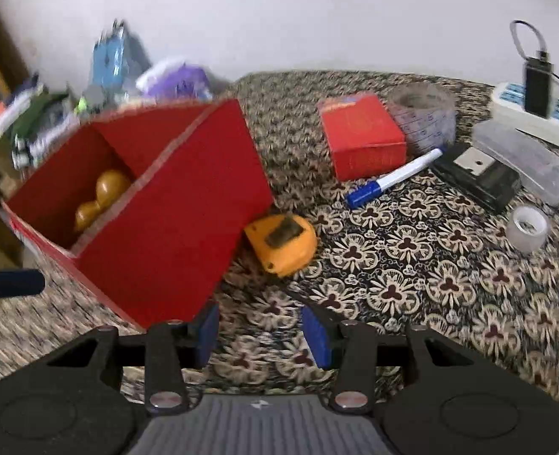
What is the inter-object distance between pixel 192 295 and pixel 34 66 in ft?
6.796

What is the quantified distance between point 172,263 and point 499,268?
26.7 centimetres

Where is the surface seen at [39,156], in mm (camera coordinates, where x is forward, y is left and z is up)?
(702, 688, 210)

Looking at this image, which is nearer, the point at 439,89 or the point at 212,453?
the point at 212,453

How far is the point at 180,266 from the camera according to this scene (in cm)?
24.3

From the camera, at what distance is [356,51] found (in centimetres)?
53.0

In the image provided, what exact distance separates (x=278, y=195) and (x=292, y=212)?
34 mm

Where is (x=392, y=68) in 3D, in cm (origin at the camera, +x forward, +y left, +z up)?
(51.5, -21.6, 29.7)

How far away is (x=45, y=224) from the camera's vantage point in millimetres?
365

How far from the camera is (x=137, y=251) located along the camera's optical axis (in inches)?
7.99

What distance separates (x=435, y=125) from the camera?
305mm

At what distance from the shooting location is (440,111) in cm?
29.5

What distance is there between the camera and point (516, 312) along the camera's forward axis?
0.186m

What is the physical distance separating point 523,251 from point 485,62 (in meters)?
0.376

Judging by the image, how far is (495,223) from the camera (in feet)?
0.808

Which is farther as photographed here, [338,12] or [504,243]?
[338,12]

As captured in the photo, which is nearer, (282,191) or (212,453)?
(212,453)
